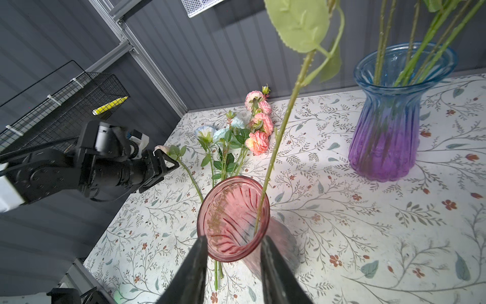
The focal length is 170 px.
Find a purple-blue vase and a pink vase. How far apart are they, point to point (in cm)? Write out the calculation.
Purple-blue vase: pixel (385, 138), depth: about 28.3 cm
Pink vase: pixel (226, 216), depth: about 25.0 cm
Difference in the image plane: about 28.5 cm
Depth difference = 28.3 - 25.0 = 3.3 cm
Straight-line distance = sqrt(difference in the image plane^2 + depth difference^2) = sqrt(28.5^2 + 3.3^2) = 28.7 cm
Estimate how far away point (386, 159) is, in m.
0.30
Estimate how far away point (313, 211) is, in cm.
37.1
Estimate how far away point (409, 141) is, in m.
0.28
